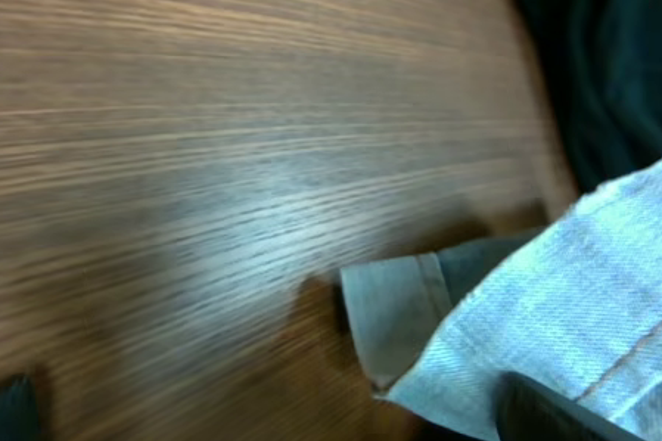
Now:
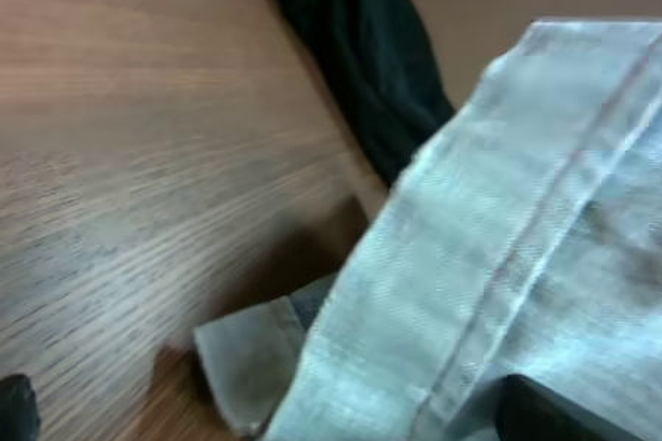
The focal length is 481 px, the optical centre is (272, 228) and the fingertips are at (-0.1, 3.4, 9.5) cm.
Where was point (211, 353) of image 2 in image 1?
[353, 295]
